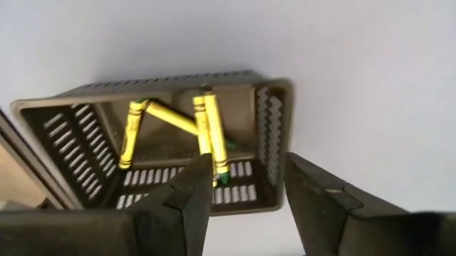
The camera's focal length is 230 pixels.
1. Figure out whether the yellow crayon at 138,105 lies left or right of the hand.
Left.
2. Teleop check — nudging the hand 3.6 in forward, would it still be short of the yellow crayon at 138,105? True or false?
False.
